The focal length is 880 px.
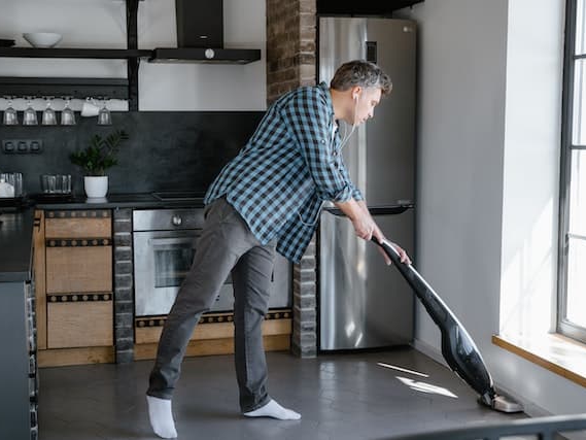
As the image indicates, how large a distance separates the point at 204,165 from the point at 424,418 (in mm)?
2133

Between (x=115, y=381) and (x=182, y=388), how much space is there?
0.36 m

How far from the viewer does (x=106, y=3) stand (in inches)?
192

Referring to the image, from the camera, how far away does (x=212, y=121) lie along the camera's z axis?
16.7 ft

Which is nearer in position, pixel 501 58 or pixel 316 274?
pixel 501 58

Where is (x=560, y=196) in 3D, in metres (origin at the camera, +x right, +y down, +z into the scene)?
(1.19, -0.11, 3.89)

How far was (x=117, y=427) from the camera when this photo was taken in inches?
140

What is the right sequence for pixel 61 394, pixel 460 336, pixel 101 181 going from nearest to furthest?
pixel 460 336 < pixel 61 394 < pixel 101 181

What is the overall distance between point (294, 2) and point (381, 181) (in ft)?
3.37

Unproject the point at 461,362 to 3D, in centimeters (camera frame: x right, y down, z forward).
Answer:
(67, 56, 348)

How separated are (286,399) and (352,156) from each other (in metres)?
1.32

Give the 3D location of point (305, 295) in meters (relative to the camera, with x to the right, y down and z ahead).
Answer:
(0.06, 0.39, 4.60)

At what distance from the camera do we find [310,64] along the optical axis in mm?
4421

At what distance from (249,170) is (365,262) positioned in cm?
151

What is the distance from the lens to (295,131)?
10.6ft

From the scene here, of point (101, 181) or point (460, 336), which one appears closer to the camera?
point (460, 336)

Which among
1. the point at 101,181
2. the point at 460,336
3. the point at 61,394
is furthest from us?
the point at 101,181

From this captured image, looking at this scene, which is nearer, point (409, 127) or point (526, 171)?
point (526, 171)

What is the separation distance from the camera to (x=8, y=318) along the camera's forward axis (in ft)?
7.66

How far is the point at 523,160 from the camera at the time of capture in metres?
3.85

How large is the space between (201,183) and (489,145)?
1834 mm

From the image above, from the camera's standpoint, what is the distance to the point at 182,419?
363 cm

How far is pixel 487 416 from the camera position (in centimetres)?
366
